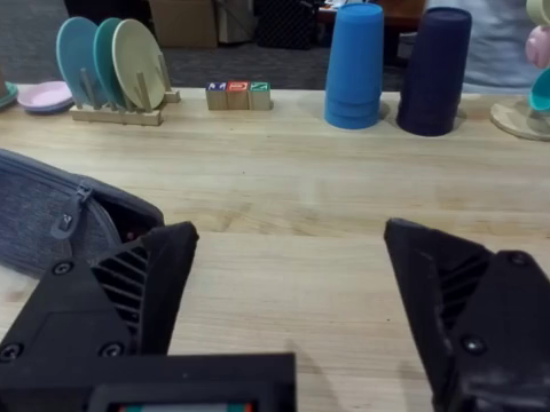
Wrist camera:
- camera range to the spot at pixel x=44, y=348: 11.0 cm
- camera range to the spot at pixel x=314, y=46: 307.4 cm
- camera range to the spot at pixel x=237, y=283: 36.0 cm
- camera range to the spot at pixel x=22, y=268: 36.2 cm
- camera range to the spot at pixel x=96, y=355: 10.7 cm
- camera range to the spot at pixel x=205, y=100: 62.0 cm
